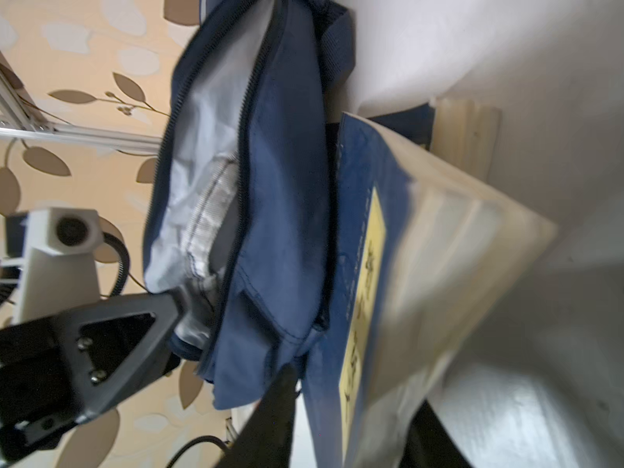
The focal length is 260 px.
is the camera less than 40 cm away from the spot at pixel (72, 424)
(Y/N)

Y

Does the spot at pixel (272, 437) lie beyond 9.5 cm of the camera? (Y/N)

N

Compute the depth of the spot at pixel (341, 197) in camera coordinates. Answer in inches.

It's 5.5 in away.

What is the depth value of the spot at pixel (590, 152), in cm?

It's roughly 6.5 cm from the lens.

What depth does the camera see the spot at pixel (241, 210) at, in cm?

Its depth is about 14.7 cm.

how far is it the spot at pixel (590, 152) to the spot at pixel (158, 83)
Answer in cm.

Roughly 77.7 cm in a straight line.

